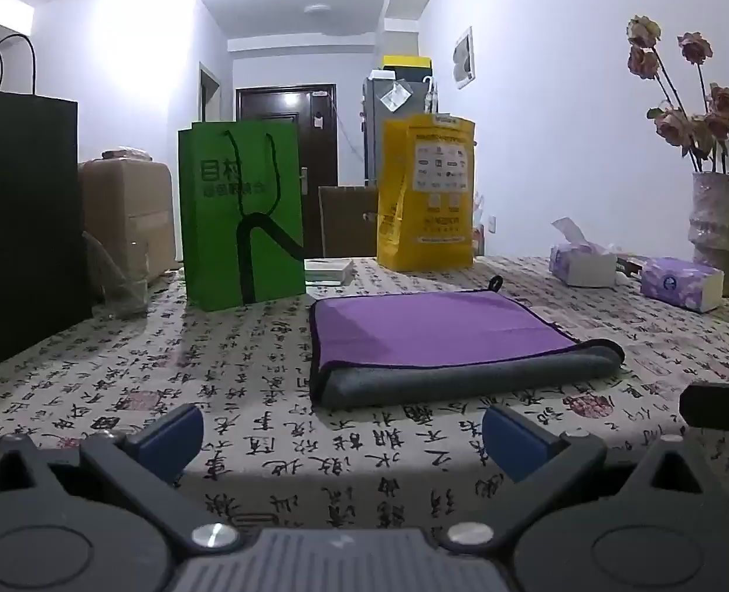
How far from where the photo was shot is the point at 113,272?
559 mm

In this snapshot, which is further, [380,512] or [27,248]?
[27,248]

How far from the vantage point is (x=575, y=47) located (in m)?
1.239

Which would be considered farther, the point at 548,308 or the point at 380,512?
the point at 548,308

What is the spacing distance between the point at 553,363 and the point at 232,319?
0.394 m

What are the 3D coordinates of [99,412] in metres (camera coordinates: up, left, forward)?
(-0.096, 0.217, 0.304)

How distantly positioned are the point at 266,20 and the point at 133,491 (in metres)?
4.875

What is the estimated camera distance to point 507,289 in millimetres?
711

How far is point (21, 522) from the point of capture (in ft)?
0.157

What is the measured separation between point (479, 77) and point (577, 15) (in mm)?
1106

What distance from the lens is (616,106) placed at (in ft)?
3.588

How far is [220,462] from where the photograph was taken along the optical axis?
0.256 meters

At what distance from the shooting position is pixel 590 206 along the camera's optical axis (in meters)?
1.326

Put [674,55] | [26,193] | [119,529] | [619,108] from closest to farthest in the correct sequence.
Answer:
[119,529] → [26,193] → [674,55] → [619,108]

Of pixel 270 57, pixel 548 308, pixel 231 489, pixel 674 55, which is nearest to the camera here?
pixel 231 489

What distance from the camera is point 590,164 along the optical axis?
1290 millimetres

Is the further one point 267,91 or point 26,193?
point 267,91

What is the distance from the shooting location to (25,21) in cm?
221.2

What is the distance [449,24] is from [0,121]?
3.074m

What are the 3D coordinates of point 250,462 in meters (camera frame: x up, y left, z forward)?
(-0.106, 0.072, 0.259)

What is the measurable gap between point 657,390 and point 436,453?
9.26 inches

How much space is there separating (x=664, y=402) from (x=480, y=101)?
234.0 centimetres

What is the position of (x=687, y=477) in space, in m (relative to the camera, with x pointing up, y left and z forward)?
(-0.036, -0.065, 0.064)
